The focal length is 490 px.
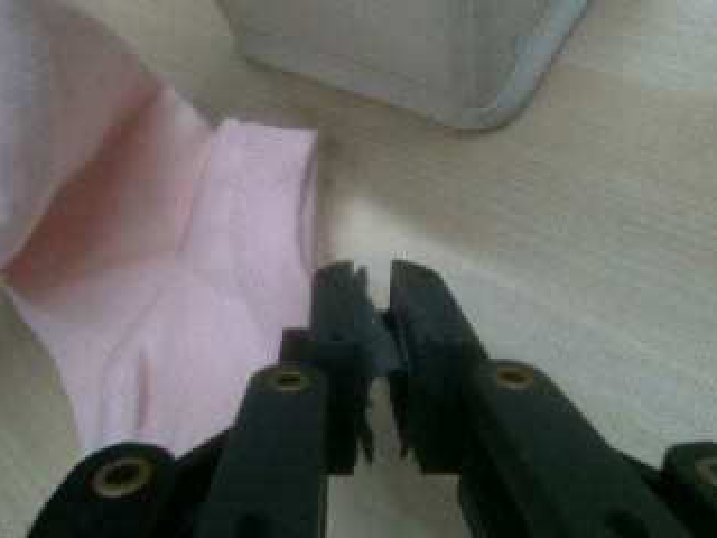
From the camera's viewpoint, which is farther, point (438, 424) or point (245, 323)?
point (245, 323)

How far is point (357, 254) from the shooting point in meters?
0.130

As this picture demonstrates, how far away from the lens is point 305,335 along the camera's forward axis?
8.0cm

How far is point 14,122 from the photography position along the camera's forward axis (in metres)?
0.088

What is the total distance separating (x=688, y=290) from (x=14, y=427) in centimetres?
17.8

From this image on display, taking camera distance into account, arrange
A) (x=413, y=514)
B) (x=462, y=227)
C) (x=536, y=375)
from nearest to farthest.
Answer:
(x=536, y=375) < (x=413, y=514) < (x=462, y=227)

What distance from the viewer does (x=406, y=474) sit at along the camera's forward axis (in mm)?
106

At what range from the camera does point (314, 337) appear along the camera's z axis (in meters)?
0.073

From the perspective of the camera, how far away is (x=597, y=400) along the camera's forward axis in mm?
104

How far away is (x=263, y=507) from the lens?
4.8 cm

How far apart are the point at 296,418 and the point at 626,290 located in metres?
0.085

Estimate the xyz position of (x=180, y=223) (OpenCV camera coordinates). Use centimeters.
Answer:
(-5.1, -1.3, 13.6)

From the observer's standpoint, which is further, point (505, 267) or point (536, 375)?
point (505, 267)

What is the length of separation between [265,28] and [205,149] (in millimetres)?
50

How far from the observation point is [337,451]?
0.073 metres

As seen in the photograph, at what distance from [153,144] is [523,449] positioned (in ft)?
0.403

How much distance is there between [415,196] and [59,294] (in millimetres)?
110

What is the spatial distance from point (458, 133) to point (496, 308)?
0.051 metres

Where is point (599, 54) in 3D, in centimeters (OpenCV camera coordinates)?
(6.5, -5.8, 13.6)

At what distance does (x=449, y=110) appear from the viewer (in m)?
0.133

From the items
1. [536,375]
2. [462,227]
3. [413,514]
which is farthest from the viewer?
[462,227]

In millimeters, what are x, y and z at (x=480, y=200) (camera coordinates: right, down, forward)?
(31, -18, 128)

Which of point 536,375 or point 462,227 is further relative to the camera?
point 462,227
